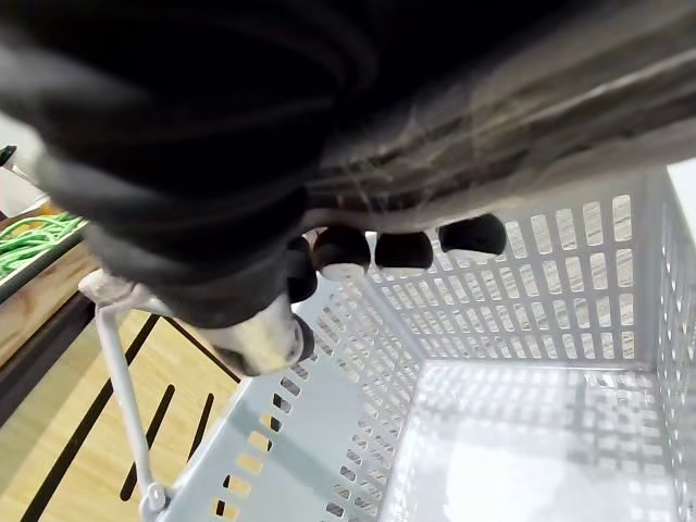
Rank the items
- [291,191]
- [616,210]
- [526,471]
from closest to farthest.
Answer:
[291,191] < [616,210] < [526,471]

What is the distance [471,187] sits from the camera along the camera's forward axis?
0.071 m

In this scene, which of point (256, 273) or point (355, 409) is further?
point (355, 409)

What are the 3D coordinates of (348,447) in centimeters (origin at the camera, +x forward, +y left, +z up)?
(27.7, -0.8, -14.6)

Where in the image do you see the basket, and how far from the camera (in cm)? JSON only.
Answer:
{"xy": [522, 271], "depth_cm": 25.6}

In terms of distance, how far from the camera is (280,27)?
0.142ft

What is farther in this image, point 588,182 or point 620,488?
point 620,488

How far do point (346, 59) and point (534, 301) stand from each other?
0.278 meters

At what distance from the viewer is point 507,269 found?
10.21 inches

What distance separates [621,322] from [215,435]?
300 millimetres

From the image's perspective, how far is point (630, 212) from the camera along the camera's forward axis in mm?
195

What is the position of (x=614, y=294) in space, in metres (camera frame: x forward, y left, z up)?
(0.237, -0.199, -0.015)

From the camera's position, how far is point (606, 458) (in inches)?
9.78

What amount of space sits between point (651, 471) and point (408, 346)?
0.209 m

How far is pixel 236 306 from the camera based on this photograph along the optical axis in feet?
0.247

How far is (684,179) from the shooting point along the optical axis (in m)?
0.149

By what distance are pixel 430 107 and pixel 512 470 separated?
12.50 inches

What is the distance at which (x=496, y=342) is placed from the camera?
1.057ft
